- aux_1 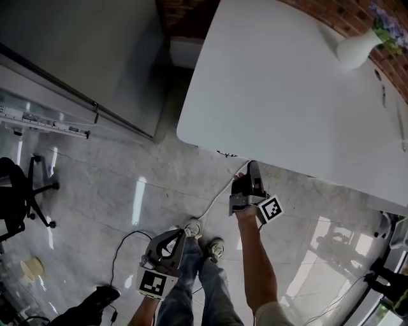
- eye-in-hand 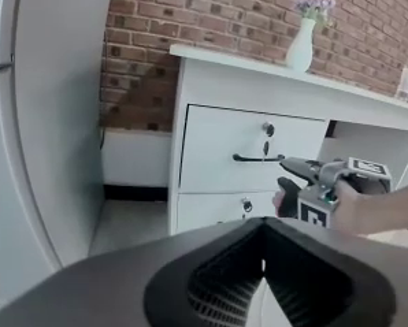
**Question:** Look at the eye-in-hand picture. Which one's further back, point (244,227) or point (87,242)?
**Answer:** Point (87,242).

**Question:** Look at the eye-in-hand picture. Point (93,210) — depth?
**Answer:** 84.1 cm.

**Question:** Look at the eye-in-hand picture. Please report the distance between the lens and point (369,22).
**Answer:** 72.4 cm.

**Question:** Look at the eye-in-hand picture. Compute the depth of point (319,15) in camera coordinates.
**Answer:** 55.6 cm.

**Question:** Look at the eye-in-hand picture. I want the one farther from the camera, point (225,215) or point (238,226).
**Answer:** Point (225,215).

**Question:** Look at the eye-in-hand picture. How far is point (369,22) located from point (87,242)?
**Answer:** 167.4 cm.

